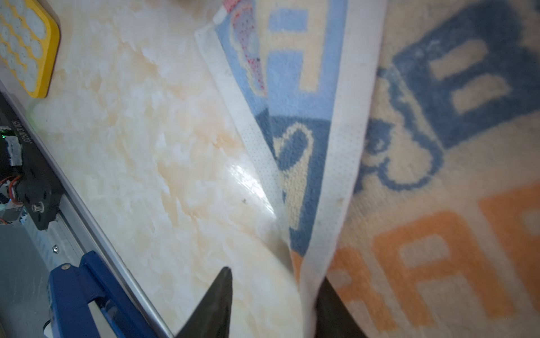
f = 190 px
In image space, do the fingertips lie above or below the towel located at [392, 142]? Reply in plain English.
In the camera image, the fingertips are below the towel located at [392, 142].
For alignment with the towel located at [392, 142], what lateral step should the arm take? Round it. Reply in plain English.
Close to 2 inches to the right.
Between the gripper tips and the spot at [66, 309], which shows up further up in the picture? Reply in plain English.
In the picture, the gripper tips appear further up.
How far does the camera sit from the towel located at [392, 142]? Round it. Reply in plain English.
It's about 3 inches away.
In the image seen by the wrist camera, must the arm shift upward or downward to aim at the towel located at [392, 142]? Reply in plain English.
Looks like up.
